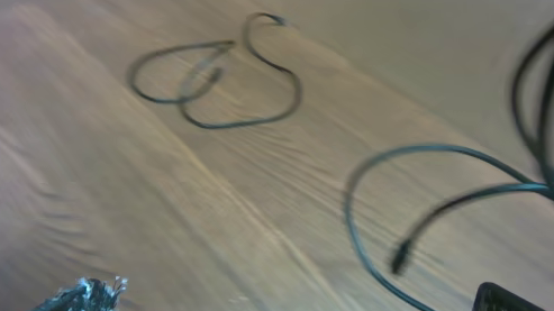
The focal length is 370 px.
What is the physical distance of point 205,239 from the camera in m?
0.419

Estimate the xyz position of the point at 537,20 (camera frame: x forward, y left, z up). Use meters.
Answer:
(0.465, -0.345, 0.179)

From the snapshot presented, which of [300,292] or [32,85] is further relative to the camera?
[32,85]

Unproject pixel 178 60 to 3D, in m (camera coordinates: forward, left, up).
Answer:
(0.651, 0.171, 0.166)

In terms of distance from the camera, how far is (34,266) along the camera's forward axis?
38.2cm

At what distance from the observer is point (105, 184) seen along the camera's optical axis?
45.9 centimetres

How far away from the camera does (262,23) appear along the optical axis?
77.5cm

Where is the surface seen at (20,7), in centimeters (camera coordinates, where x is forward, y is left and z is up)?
(71.8, 48.2, 27.9)

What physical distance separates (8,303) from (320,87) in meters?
0.511

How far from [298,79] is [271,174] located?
0.749ft

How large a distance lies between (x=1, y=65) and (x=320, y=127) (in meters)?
0.510

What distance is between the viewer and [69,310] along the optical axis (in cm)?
7.9

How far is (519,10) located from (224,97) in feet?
1.444

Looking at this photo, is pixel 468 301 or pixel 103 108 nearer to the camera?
pixel 468 301

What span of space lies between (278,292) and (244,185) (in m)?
0.148

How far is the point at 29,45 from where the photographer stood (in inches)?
25.11

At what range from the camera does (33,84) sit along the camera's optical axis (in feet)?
1.877

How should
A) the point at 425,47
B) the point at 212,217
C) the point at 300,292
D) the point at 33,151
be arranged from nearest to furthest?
the point at 300,292 < the point at 212,217 < the point at 33,151 < the point at 425,47

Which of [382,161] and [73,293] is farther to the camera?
[382,161]

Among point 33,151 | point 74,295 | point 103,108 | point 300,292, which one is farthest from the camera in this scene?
point 103,108

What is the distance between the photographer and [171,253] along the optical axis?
0.404 meters

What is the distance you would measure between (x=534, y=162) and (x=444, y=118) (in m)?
0.152

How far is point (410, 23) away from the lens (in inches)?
23.33
